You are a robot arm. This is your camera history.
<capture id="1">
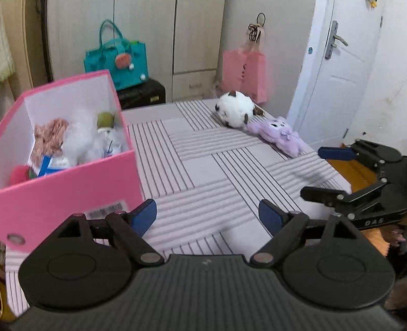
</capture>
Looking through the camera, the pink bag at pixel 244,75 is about 94.9 cm away.
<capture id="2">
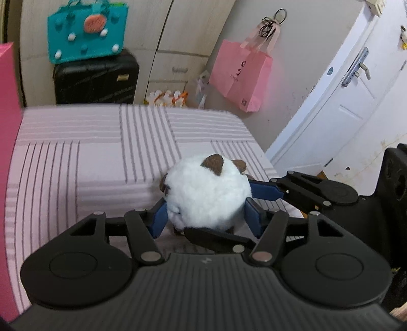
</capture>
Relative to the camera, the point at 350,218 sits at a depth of 11.7 cm.
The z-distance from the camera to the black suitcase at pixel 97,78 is 57.2 cm.
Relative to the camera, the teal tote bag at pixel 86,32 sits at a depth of 45.0 cm.
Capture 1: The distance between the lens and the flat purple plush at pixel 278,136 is 34.6 cm.
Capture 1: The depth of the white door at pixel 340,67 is 78.7 cm.
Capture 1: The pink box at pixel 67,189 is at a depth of 12.9 cm.
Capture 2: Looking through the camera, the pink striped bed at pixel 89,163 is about 18.0 cm away.
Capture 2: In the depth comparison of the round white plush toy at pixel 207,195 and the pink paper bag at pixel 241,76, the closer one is the round white plush toy.
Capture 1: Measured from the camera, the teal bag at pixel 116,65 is 68.7 cm away.
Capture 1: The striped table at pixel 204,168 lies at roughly 30.0 cm from the camera.
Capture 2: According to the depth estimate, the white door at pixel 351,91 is 65.7 cm from the camera.
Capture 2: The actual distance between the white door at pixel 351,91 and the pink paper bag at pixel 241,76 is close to 54.0 cm.
